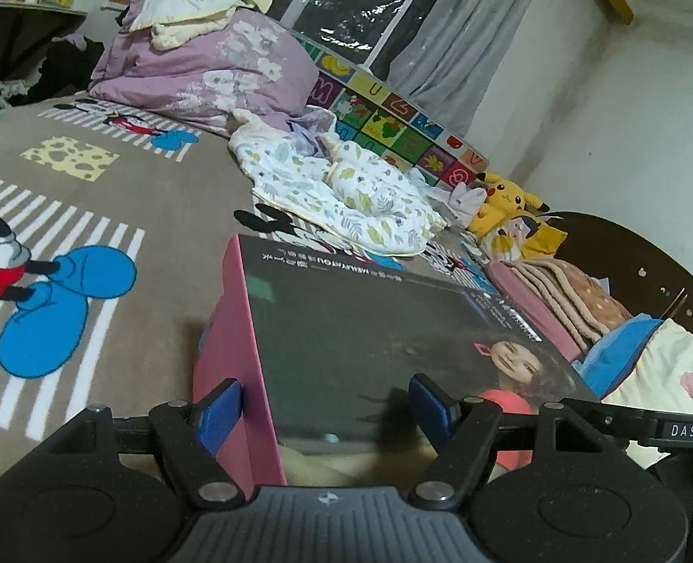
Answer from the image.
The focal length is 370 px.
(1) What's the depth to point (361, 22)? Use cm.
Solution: 131.0cm
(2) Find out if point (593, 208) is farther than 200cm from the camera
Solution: No
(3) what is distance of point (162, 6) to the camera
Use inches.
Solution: 28.6in
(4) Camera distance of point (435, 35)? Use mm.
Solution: 1350mm
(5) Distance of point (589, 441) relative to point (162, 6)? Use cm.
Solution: 119.6cm
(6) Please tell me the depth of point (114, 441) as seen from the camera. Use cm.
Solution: 6.8cm
